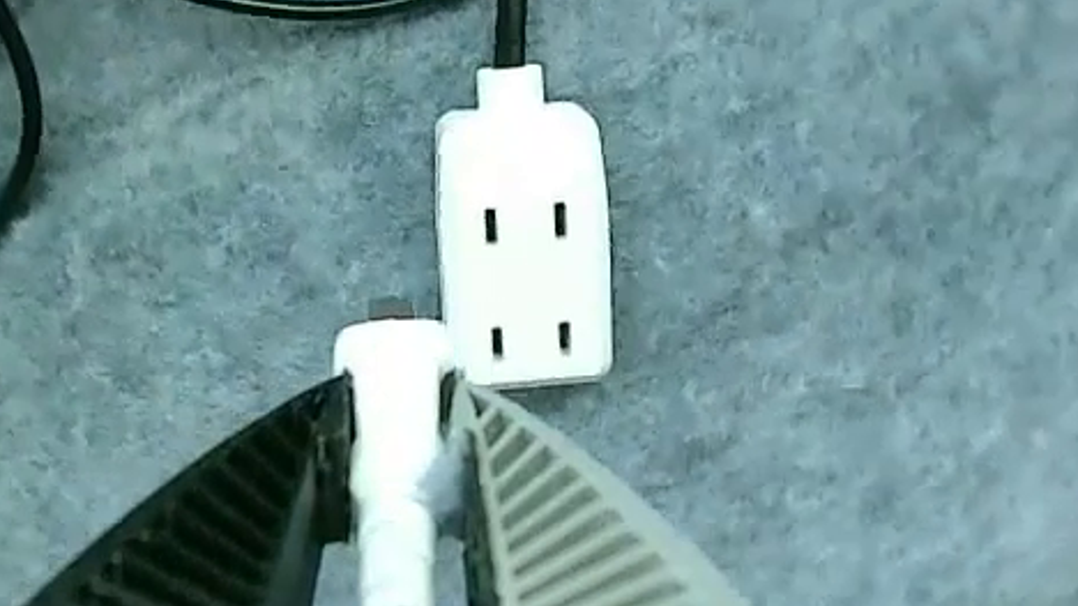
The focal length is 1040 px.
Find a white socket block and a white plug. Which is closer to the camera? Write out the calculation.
White socket block: at (526, 252), depth ≈ 18.4 cm
White plug: at (392, 485), depth ≈ 12.6 cm
Comparison: 12.6 < 18.4
Closer: white plug
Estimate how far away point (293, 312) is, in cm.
20.5
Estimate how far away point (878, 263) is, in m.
0.20
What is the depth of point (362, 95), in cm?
19.4
